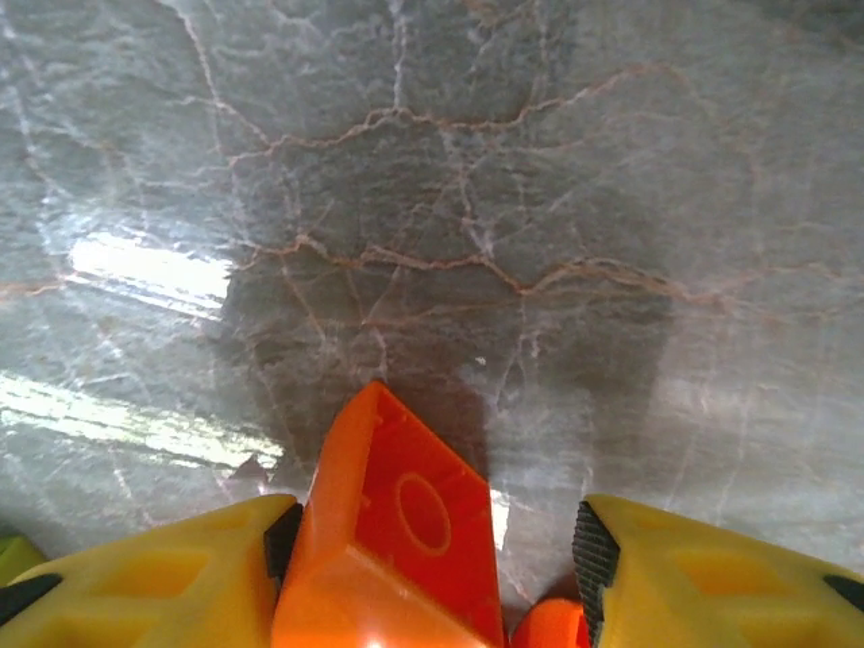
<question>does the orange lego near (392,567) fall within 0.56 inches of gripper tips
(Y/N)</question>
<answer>N</answer>
